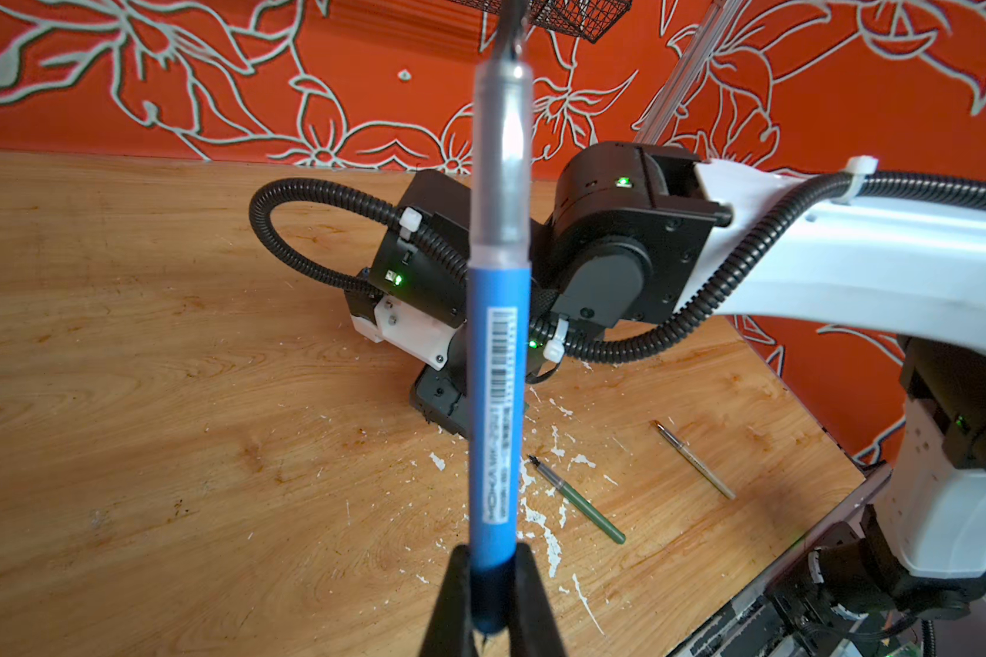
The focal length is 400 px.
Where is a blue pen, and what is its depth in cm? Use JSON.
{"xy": [499, 277], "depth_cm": 6.9}
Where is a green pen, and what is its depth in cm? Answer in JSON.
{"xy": [546, 471], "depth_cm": 43.1}
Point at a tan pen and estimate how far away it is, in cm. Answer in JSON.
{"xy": [687, 453], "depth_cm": 51.4}
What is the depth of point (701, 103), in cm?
81.9
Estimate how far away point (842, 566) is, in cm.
43.4
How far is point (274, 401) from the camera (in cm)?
38.8
